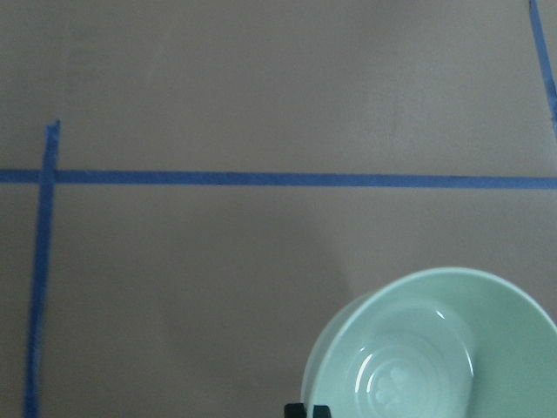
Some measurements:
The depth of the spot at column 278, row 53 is 32.1 centimeters.
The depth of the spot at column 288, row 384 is 26.6 centimeters.
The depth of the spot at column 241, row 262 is 28.1 centimeters.
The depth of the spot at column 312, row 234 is 29.1 centimeters.
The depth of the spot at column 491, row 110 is 33.2 centimeters.
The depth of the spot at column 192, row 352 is 26.4 centimeters.
